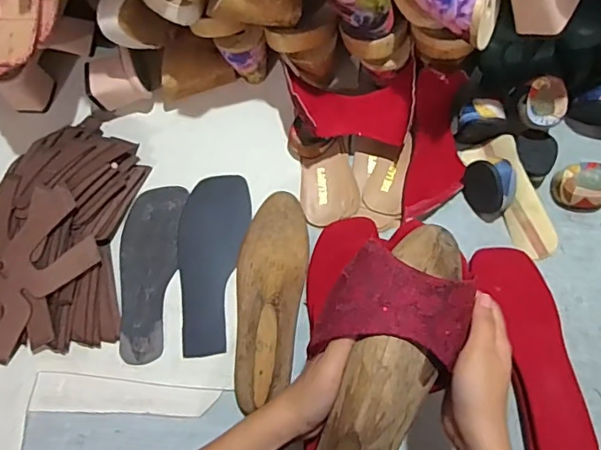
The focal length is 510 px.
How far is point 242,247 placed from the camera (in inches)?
23.09

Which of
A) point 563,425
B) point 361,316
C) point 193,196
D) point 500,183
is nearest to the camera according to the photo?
point 361,316

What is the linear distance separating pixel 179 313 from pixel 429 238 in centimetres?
31.2

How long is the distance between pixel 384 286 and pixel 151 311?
30.5 cm

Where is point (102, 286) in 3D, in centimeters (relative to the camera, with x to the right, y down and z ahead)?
(-22.2, 6.9, 58.6)

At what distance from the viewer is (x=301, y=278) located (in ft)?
1.829

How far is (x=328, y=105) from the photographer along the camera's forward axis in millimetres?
580

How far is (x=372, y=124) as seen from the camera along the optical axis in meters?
0.586

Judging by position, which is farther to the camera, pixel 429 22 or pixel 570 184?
pixel 570 184

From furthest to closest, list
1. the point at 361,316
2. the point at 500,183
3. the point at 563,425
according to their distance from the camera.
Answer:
the point at 500,183
the point at 563,425
the point at 361,316

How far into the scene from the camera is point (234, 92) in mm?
657

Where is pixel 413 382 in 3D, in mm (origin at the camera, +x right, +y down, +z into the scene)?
(86, 119, 385)

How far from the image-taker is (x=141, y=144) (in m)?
0.649

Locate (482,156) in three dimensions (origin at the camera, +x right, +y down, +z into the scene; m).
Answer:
(0.219, -0.082, 0.608)

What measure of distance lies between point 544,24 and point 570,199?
21.5 cm

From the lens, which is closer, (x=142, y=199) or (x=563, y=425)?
(x=563, y=425)

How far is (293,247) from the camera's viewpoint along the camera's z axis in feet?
1.853

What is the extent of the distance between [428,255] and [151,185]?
0.378m

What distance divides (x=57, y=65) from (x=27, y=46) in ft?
0.583

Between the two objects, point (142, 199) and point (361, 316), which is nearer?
point (361, 316)

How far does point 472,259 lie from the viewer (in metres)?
0.561

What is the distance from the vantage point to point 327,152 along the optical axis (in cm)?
62.7

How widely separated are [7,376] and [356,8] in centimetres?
53.7
